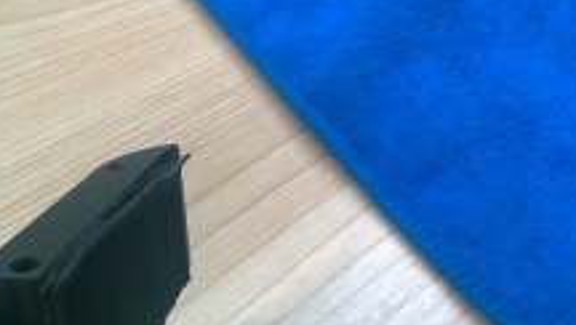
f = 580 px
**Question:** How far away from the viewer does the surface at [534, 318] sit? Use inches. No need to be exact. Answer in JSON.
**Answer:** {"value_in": 5}

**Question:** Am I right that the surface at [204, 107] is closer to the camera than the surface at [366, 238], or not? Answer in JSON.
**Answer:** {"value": false}

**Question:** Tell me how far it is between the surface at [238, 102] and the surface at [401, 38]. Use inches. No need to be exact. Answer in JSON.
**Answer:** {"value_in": 2}

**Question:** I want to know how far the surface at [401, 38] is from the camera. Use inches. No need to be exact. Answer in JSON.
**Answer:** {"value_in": 7}

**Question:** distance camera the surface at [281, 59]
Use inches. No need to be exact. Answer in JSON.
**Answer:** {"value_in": 7}

